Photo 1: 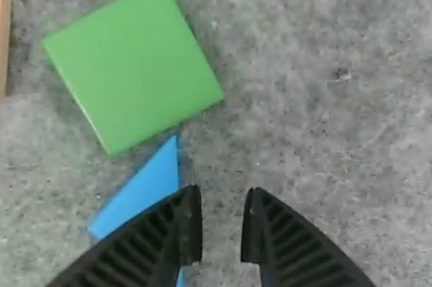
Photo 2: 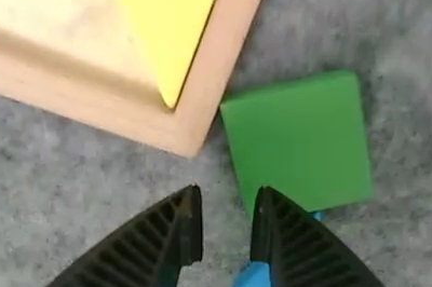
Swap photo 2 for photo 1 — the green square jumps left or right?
left
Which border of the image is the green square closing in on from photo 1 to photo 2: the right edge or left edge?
right edge
